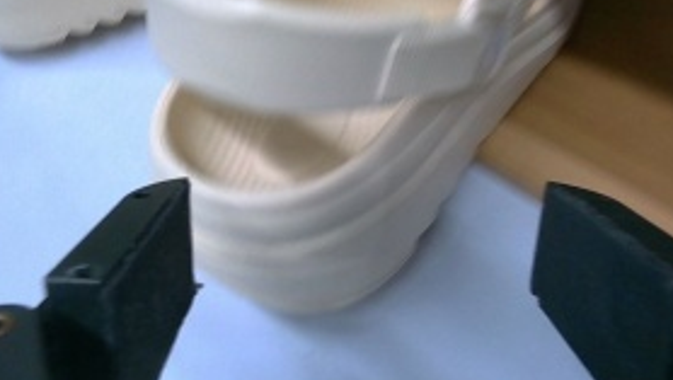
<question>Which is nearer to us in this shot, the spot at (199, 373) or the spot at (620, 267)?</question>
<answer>The spot at (620, 267).</answer>
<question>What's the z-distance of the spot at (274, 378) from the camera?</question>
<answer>About 6.8 in.</answer>
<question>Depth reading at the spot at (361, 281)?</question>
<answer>About 6.7 in.</answer>
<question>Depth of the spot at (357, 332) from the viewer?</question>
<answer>About 7.0 in.</answer>
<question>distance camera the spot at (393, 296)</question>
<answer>About 7.3 in.</answer>
